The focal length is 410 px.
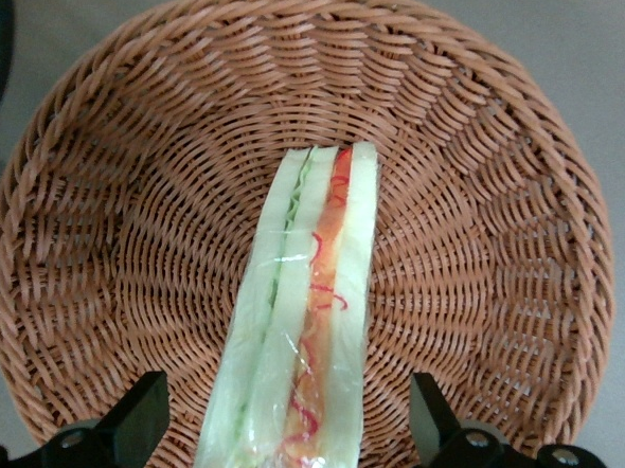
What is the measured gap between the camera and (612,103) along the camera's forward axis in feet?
0.729

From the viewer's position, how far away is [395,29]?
174 millimetres

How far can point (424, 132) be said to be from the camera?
0.718 feet

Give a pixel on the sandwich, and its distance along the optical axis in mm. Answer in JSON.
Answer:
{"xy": [304, 326], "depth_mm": 144}

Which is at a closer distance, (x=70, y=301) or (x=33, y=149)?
(x=33, y=149)

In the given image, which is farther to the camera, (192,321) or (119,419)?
(192,321)

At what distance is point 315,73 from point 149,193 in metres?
0.112

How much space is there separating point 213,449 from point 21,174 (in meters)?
0.153

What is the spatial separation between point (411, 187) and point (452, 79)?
0.058 m

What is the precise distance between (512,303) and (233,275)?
15.4cm

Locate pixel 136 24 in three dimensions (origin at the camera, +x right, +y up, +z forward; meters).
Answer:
(-0.075, 0.089, 0.179)

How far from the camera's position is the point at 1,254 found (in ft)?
0.643

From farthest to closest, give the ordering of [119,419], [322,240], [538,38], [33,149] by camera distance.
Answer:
[538,38]
[33,149]
[322,240]
[119,419]

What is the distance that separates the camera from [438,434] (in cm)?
11.0

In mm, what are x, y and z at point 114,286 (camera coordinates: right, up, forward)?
(-116, -31, 242)

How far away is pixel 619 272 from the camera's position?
0.233m

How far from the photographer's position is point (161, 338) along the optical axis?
242 millimetres

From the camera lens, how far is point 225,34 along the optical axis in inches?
7.27
